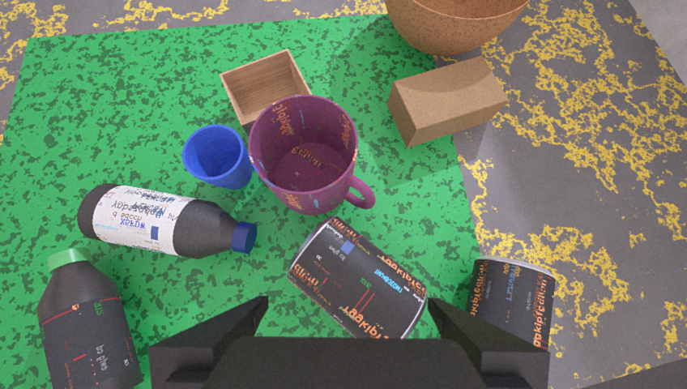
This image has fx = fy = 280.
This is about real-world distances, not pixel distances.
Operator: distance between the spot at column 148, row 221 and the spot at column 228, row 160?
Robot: 0.106 m
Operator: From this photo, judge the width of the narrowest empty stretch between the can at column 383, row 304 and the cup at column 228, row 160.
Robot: 0.096 m
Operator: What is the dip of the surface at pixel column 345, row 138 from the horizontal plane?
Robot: 89°
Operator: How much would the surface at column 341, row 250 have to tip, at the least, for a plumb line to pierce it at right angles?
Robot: 18°
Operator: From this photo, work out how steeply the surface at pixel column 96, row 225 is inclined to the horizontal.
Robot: 34°
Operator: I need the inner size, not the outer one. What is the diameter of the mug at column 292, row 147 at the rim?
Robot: 0.089 m
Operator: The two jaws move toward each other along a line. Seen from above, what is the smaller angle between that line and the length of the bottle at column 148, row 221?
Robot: 10°
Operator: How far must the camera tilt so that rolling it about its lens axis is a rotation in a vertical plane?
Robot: 74°
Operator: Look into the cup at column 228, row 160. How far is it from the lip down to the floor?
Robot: 0.058 m
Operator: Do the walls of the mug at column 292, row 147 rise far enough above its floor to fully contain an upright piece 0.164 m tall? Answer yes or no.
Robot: no
